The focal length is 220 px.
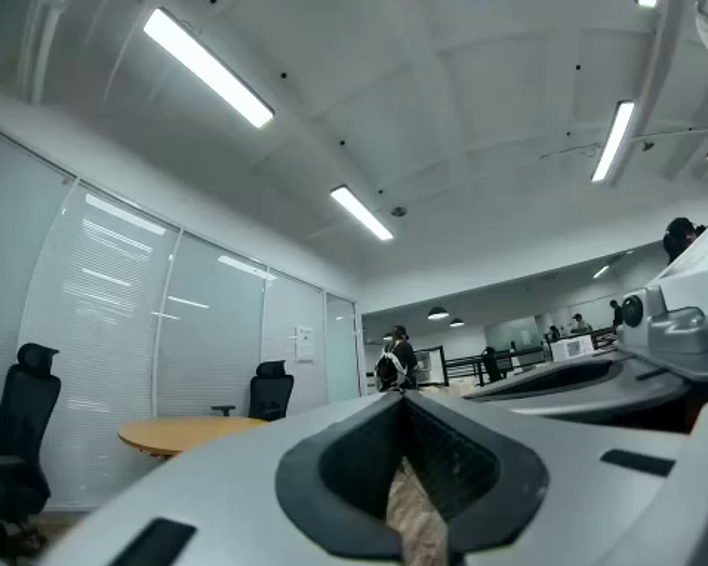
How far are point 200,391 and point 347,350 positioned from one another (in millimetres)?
2308

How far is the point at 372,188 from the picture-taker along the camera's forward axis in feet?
10.70

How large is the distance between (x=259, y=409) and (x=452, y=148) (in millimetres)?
3757

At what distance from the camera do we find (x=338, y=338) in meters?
3.57

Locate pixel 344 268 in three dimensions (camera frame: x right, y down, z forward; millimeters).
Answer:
(-185, -262, 4193)

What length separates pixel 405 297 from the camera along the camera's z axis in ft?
12.55

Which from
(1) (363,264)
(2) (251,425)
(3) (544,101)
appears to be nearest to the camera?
(2) (251,425)

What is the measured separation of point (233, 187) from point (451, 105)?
274.8cm

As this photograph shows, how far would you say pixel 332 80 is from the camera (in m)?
1.86

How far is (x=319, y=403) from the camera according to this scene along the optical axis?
9.271ft

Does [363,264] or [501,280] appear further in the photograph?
[363,264]

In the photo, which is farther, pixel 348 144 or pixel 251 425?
pixel 348 144

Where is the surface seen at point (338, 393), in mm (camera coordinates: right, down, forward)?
(-268, 1651, 3196)

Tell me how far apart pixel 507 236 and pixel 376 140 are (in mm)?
2566

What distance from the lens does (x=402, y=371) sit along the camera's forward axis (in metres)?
2.12

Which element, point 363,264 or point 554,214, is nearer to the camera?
point 554,214

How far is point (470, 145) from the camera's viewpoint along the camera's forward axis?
2.42m

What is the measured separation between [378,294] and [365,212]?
194.5 centimetres

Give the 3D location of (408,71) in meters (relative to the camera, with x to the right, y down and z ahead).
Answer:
(0.462, -2.188, 1.719)

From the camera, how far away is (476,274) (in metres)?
3.23

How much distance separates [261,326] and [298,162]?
6.802ft

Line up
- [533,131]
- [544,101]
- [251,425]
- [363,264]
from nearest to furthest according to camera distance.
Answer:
1. [251,425]
2. [544,101]
3. [533,131]
4. [363,264]

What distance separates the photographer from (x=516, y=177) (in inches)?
110.33
